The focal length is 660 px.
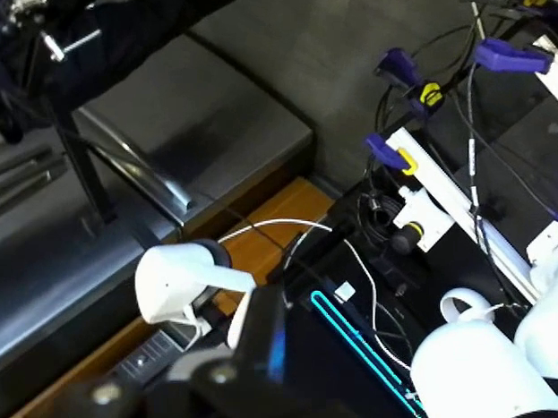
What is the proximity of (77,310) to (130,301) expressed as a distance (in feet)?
0.789

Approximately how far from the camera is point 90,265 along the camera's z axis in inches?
88.40

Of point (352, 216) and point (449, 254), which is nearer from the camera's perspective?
point (449, 254)

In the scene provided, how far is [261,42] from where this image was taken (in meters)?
2.708

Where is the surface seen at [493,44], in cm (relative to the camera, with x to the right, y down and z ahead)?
(24.5, -18.8, 74.0)

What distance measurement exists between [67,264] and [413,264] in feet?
4.682

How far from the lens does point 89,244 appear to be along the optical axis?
7.530 feet

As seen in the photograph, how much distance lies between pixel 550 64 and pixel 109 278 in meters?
1.770

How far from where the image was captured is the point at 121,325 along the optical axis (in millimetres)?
2408

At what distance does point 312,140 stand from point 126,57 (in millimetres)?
939

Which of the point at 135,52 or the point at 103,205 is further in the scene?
the point at 135,52

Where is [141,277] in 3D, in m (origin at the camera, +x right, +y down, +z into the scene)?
(-0.220, 0.112, 1.080)

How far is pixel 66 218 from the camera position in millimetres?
2354

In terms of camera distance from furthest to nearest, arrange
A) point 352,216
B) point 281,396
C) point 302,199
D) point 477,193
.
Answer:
1. point 302,199
2. point 352,216
3. point 477,193
4. point 281,396

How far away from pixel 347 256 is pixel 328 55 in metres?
1.377

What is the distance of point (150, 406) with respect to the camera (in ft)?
0.374

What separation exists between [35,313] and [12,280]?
5.67 inches

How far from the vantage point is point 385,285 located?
1228 mm

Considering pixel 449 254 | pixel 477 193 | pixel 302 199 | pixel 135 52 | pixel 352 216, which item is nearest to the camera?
pixel 477 193

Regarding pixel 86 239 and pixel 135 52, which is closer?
pixel 135 52

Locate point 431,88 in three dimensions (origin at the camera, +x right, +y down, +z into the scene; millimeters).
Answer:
(232, -183, 993)

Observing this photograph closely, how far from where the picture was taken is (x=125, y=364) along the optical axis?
2387 millimetres

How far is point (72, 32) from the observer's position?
82.7 centimetres
